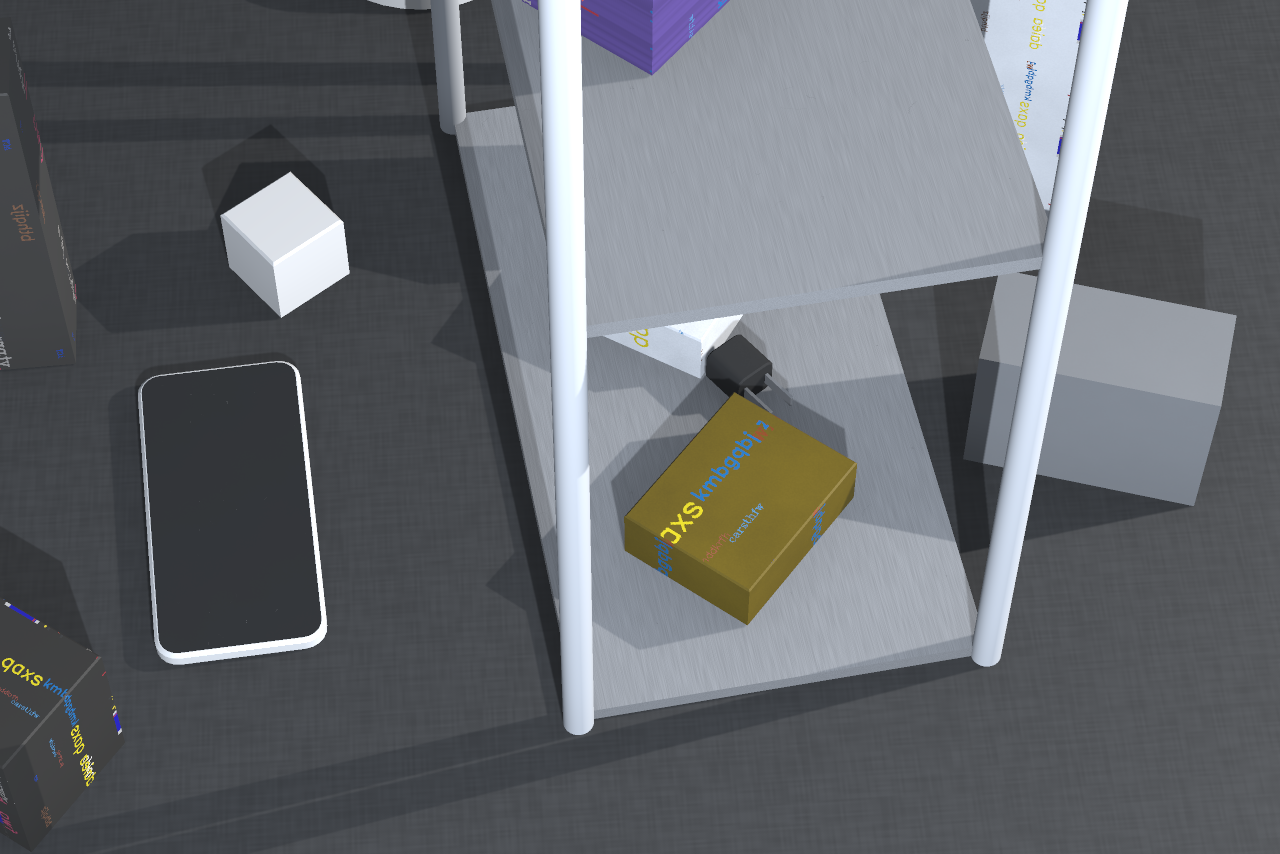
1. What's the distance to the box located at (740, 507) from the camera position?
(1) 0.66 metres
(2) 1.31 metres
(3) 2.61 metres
(2)
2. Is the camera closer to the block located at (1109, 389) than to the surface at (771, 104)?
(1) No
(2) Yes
(1)
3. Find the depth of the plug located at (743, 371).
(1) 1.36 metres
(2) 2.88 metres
(1)
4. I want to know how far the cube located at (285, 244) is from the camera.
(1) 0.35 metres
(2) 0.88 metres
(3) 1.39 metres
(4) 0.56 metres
(3)
